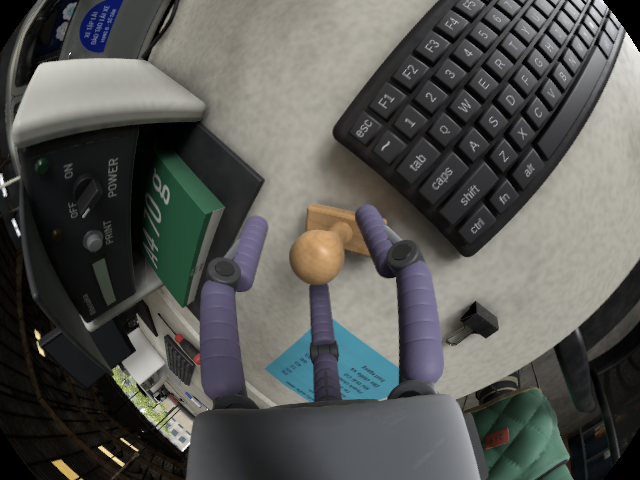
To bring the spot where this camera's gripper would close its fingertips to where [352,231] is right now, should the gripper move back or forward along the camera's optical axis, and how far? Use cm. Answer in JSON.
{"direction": "forward", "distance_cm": 3.3}

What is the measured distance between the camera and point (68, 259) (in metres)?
0.134

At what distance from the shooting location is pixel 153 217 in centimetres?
25.3

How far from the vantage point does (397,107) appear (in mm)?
114

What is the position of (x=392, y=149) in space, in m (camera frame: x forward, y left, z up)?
(0.124, -0.044, 0.055)

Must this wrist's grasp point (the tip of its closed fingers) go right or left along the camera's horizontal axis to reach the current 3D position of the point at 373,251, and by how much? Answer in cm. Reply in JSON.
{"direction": "right", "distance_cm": 2.6}

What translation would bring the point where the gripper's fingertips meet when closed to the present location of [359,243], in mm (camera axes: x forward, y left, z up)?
(34, -32, 6)

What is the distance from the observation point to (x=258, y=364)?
33.8cm

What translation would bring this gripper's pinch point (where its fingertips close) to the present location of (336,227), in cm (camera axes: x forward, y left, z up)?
(2.5, -1.5, 1.8)

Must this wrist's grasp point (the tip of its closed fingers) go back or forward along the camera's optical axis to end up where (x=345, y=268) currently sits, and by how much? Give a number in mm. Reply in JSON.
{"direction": "forward", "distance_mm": 67}

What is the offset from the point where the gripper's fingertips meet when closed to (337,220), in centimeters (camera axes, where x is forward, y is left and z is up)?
(3.5, -1.6, 2.3)

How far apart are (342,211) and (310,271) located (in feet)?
0.218

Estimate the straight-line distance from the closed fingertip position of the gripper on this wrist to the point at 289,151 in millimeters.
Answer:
99

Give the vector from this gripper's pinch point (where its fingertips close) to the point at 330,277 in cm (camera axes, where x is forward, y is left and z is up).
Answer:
(-1.0, -0.9, -1.1)

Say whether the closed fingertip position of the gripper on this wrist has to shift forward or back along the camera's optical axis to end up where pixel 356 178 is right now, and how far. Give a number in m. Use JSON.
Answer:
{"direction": "forward", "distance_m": 0.034}

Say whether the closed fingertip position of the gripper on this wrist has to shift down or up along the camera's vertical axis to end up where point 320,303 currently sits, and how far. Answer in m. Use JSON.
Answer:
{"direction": "down", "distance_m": 0.031}

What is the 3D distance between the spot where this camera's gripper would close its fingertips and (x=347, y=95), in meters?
0.120

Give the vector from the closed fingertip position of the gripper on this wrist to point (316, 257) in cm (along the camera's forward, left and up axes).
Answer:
(-1.5, -0.1, 0.0)
